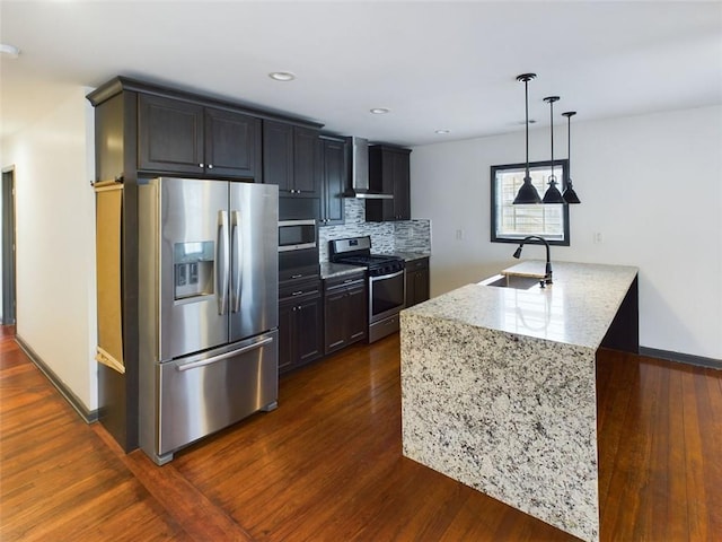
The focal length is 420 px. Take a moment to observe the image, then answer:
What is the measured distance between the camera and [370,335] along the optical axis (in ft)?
15.3

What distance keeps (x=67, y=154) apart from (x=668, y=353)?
546cm

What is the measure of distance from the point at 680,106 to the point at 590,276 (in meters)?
1.68

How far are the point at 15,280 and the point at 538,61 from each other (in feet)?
20.6

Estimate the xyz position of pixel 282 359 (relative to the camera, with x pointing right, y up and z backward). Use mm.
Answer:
(-689, -778, -3666)

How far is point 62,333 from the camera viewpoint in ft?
11.2

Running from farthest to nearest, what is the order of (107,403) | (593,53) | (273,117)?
(273,117) > (107,403) > (593,53)

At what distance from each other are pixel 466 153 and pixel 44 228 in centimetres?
446

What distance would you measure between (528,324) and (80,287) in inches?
118

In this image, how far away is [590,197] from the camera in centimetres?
429

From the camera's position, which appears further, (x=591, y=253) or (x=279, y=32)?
(x=591, y=253)

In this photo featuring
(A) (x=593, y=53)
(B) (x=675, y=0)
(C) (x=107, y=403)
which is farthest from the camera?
(C) (x=107, y=403)

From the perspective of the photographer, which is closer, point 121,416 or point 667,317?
point 121,416

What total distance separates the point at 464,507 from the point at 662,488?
3.52ft

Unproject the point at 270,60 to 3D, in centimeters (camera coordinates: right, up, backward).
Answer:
(-52, 120, -238)

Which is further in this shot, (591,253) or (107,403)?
(591,253)

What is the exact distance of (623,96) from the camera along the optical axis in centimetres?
329

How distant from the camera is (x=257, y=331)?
9.86 feet

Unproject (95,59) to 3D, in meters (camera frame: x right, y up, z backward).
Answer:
(-1.47, 1.17, -2.31)

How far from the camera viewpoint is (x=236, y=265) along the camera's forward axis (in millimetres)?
2768

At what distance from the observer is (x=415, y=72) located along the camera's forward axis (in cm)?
266

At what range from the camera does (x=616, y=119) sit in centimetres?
406

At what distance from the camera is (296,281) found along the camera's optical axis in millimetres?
3770
